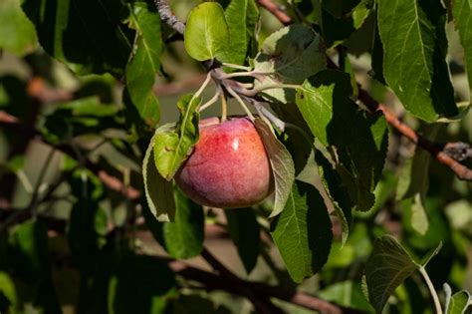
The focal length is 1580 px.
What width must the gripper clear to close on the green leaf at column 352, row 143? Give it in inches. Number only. 1.8
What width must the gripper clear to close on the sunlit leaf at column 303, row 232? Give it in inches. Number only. 1.7
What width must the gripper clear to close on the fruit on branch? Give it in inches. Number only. 2.6
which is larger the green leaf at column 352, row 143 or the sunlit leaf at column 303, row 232 green leaf
